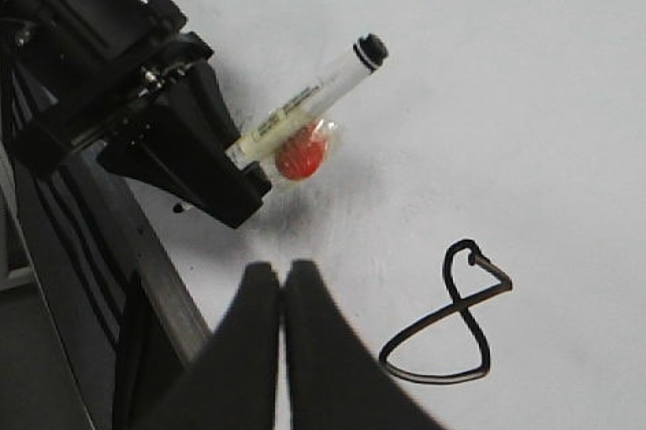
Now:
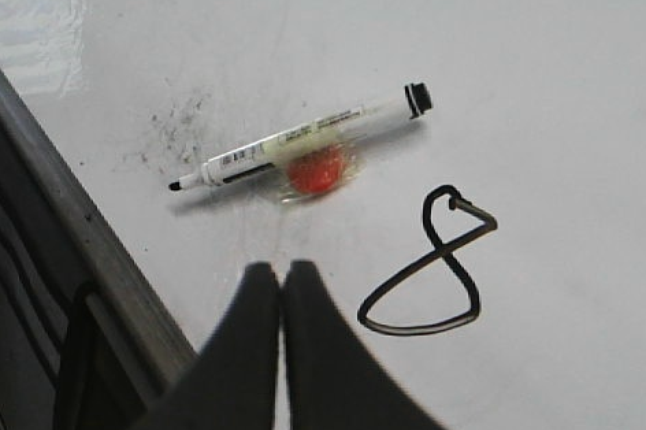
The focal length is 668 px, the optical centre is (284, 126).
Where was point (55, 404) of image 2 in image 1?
[116, 365]
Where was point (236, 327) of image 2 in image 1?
on the gripper
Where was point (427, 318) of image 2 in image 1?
[441, 369]
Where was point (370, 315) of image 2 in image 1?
[390, 359]
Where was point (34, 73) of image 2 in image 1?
hidden
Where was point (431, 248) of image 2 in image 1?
[449, 300]
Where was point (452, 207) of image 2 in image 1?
[471, 262]
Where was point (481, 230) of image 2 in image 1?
[496, 289]
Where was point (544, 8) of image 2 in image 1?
[574, 66]
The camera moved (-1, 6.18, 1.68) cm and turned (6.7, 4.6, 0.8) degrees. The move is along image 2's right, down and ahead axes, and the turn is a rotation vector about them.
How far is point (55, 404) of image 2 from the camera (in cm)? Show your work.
In image 1: (116, 365)
Lens distortion: small
Corrected for the turn = (116, 365) rotated by (-6.7, -4.6, -0.8) degrees = (51, 468)
Disparity in y = 468 - 404 = 64 px
Pixels from centre = 468 - 126 = 342 px
Depth = (focal length · move down - pixels from centre · move ahead) / disparity = (668 · 6.18 - 342 · 1.68) / 64 = (4128.24 - 574.56) / 64 = 3553.68 / 64 = 55.5 cm
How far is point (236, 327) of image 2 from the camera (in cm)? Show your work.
In image 1: it moves with the camera, so can't triangulate
Depth ≈ 8.8 cm
